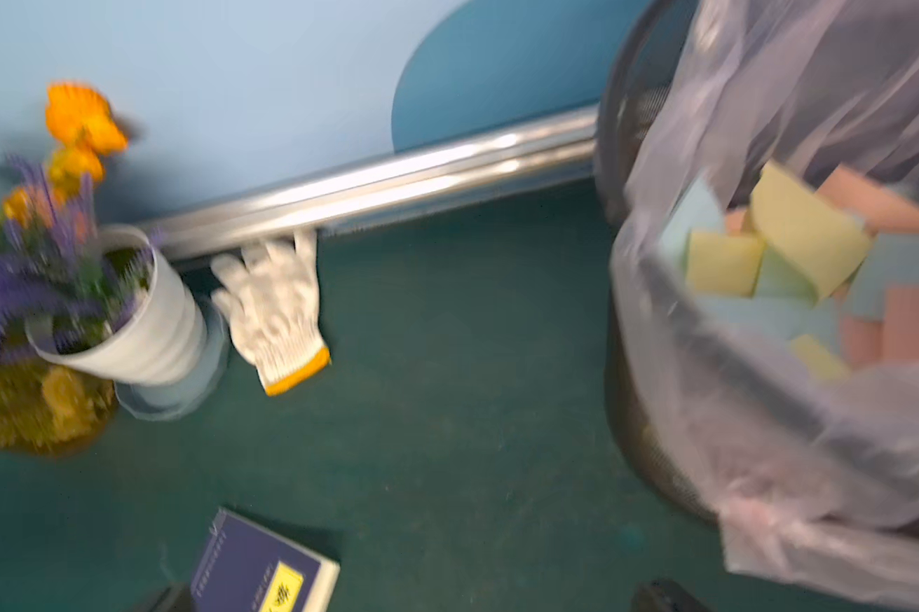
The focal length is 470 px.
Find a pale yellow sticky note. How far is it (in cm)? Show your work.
Pixel: (821, 240)
Endpoints: (762, 174), (850, 274)
Span in the image = √((850 − 762)² + (274 − 174)²) = 133 px
Actual span ≈ 6.9 cm
Distance = focal length × actual span / span in the image = 470 × 6.9 / 133 = 24.4 cm
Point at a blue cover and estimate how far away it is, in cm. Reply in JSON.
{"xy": [242, 555], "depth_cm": 42.8}
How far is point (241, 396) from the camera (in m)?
0.502
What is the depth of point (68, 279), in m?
0.370
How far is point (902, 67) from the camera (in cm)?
21.1
